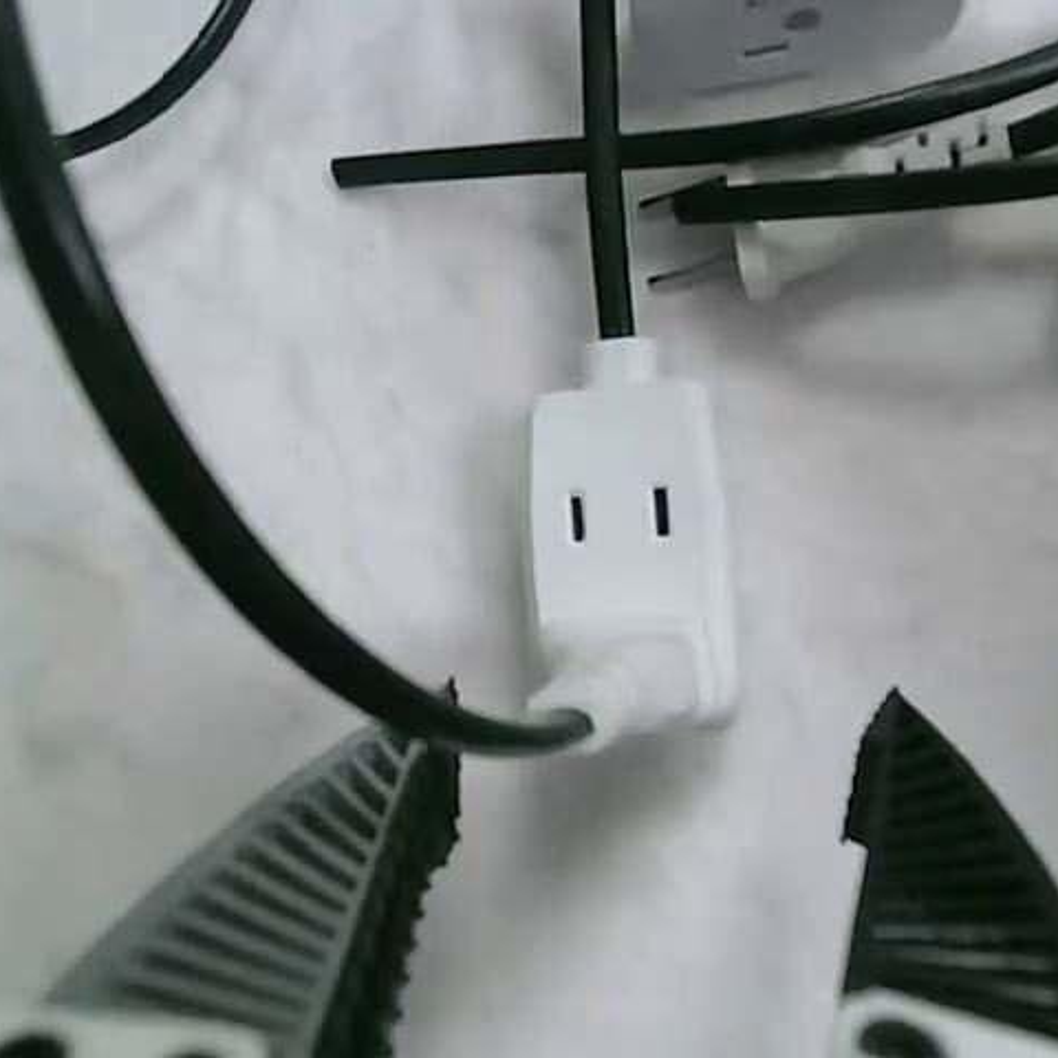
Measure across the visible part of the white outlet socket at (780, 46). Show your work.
Real size: about 4.5 cm
Opposite edges: (635, 46), (929, 46)
Apparent size = 929 - 635 = 294 px
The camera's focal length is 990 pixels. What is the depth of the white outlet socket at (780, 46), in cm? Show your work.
Depth = focal length * real size / apparent size = 990 * 4.5 / 294 = 15.2 cm
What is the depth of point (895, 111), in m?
0.141
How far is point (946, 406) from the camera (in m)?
0.150
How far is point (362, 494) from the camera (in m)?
0.176
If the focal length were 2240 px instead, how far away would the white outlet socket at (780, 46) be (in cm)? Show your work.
Depth = focal length * real size / apparent size = 2240 * 4.5 / 294 = 34.3 cm
